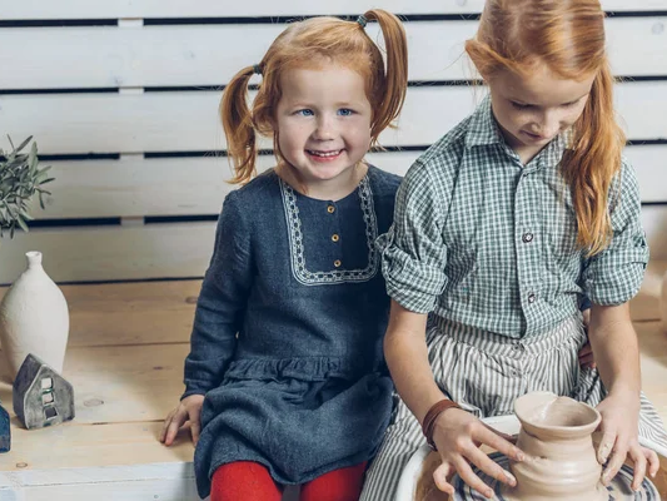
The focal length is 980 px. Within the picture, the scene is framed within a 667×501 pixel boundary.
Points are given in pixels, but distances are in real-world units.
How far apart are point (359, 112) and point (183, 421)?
0.57m

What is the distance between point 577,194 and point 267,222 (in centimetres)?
48

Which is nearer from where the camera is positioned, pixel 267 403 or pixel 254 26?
pixel 267 403

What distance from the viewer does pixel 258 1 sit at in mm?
2085

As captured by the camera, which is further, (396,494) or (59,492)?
(59,492)

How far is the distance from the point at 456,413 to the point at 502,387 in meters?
0.23

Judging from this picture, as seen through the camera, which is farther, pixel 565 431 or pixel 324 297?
pixel 324 297

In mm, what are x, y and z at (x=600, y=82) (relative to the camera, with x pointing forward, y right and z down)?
(1334, 362, -229)

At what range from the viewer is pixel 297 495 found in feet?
5.04

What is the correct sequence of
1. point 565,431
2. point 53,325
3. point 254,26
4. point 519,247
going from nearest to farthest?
point 565,431 → point 519,247 → point 53,325 → point 254,26

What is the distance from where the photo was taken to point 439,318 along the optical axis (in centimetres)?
154

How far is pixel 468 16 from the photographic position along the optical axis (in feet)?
7.06

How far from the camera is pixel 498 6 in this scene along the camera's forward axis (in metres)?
1.27

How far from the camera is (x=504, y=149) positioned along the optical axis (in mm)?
1396

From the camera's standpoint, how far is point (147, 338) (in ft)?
6.45

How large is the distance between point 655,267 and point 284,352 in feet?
3.61

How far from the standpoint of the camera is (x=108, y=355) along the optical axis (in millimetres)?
1896

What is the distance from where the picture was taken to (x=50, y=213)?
2217 millimetres

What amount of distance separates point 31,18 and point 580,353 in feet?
4.31

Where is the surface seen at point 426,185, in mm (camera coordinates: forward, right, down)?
(1415, 133, -93)

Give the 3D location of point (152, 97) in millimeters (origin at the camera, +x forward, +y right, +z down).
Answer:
(2127, -391, -330)

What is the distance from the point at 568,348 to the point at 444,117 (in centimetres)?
83

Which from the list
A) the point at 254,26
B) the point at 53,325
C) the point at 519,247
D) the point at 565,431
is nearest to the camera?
the point at 565,431
